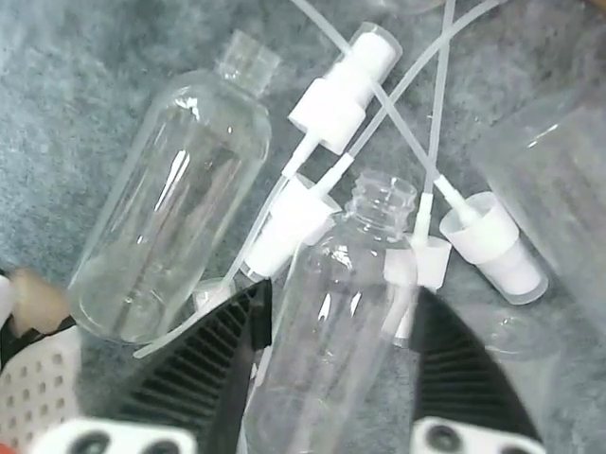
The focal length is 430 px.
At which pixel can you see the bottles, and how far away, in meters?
(171, 217), 0.167 meters

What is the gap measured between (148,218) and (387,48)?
109 millimetres

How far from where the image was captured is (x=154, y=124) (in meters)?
0.163

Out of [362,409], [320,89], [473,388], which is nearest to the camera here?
[473,388]

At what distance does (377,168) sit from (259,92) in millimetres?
55

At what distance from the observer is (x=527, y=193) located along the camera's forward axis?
0.555 feet

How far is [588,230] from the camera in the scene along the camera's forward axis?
0.561 ft

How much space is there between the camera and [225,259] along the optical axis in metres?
0.180

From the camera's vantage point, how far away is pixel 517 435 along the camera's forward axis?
0.079 m

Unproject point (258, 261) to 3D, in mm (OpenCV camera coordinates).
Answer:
(-21, 13, 171)

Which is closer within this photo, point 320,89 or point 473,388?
point 473,388

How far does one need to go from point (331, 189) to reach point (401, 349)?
7.7 centimetres

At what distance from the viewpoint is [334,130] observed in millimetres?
157

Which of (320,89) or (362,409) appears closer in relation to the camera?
(320,89)

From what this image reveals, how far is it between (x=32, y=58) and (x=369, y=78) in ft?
0.434

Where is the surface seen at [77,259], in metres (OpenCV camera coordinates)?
(-0.101, 0.014, 0.185)

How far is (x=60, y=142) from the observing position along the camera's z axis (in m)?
0.174

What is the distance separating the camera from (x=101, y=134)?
0.173 m
